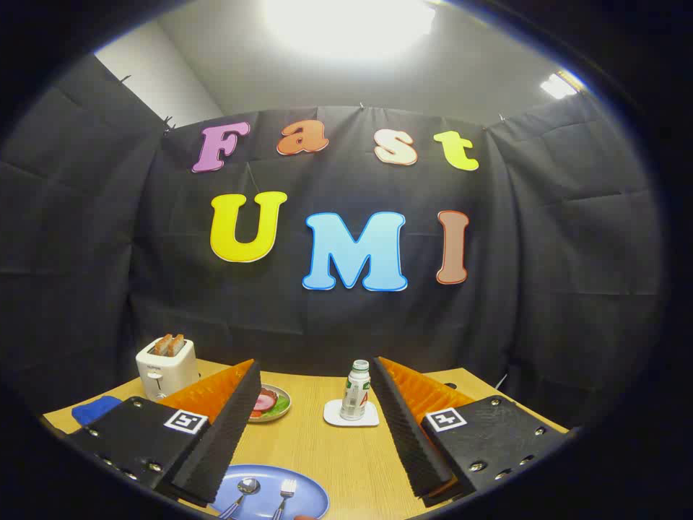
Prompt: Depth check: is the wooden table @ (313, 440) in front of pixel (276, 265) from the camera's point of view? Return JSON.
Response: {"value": true}

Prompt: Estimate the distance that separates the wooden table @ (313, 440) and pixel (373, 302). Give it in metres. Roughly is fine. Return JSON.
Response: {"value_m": 0.51}

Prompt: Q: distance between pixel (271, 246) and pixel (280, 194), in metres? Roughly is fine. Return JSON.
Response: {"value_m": 0.22}

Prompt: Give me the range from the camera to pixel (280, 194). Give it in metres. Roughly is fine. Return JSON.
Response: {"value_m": 0.79}

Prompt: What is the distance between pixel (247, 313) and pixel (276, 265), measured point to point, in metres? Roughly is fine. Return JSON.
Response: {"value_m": 0.22}

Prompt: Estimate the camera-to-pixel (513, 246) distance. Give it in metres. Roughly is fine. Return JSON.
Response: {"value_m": 0.76}

